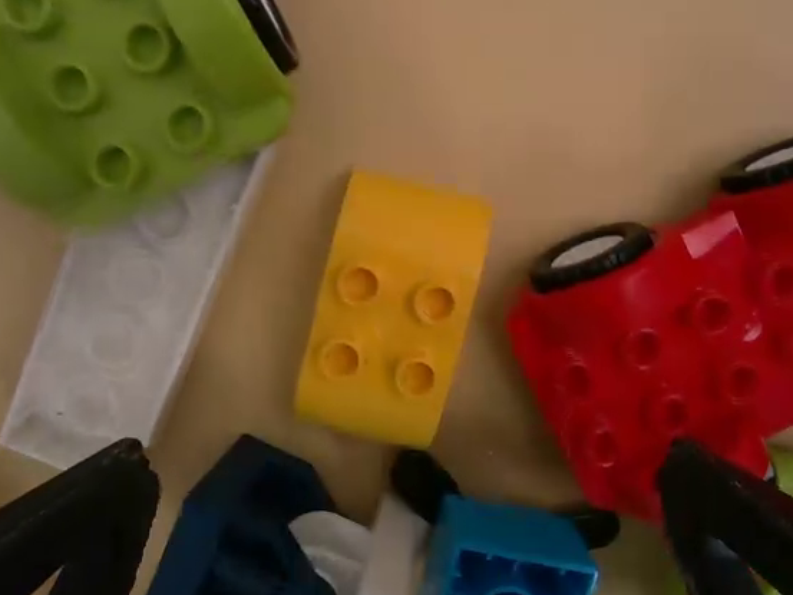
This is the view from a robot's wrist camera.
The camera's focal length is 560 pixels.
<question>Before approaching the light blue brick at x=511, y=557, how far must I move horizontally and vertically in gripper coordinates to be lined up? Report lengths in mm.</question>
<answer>right 22 millimeters; down 29 millimeters</answer>
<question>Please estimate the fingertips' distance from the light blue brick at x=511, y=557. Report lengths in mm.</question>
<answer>~37 millimeters</answer>
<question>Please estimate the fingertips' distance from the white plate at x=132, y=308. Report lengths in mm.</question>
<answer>~74 millimeters</answer>
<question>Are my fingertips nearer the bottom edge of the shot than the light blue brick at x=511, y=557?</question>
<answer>no</answer>
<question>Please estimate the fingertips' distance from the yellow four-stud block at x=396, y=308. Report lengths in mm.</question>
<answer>~35 millimeters</answer>
